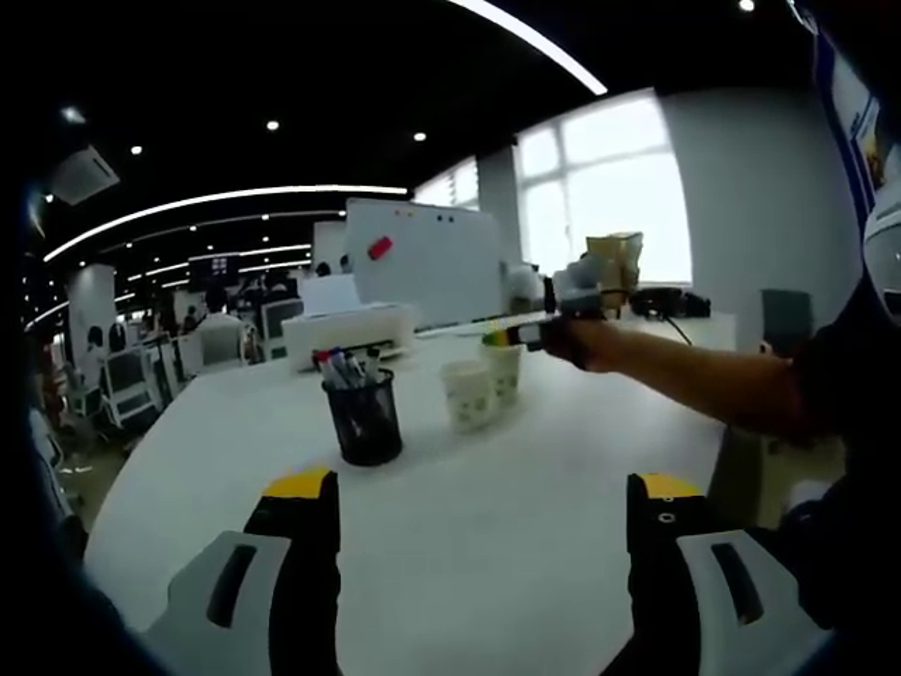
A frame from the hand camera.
1. Which would take fewer copies to span the length of a table: the white paper cup near (468, 380) or the whiteboard near (439, 266)?
the whiteboard
2. If both sat the same distance from one lamp, which of the white paper cup near (468, 380) or the whiteboard near (439, 266) would cast the smaller shadow?
the white paper cup
